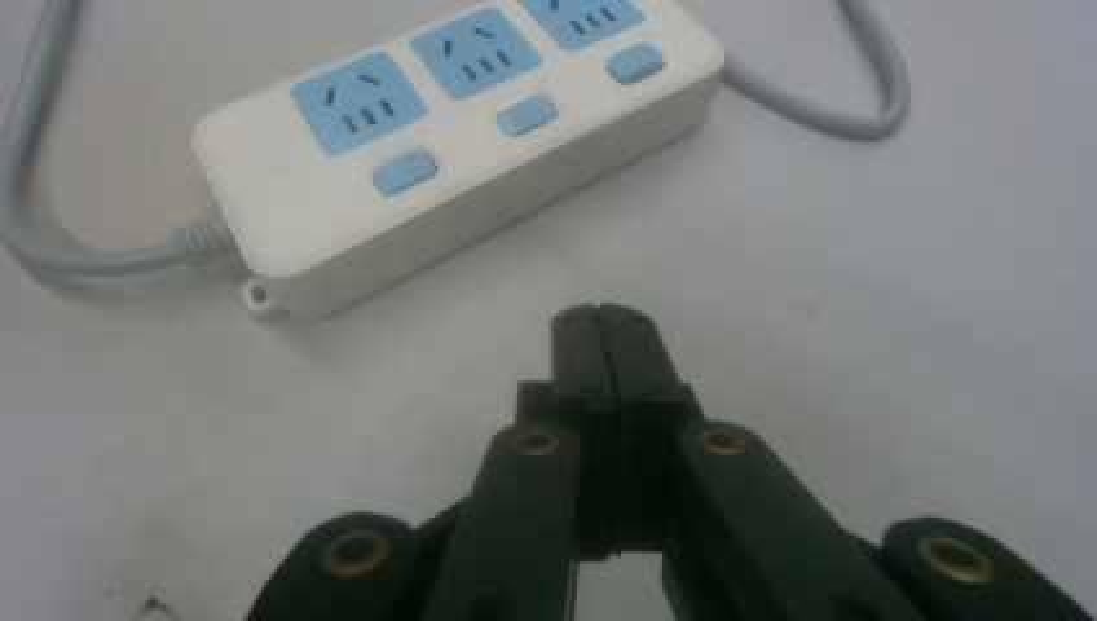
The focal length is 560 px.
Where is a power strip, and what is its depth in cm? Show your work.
Pixel: (397, 151)
Endpoints: (230, 229), (707, 33)
Span in pixels = sqrt((707 - 230)^2 + (229 - 33)^2) = 516 px
Actual span ≈ 16.5 cm
Depth = focal length * actual span / span in pixels = 560 * 16.5 / 516 = 17.9 cm
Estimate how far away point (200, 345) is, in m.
0.173
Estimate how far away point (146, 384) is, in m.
0.168
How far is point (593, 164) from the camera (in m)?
0.189
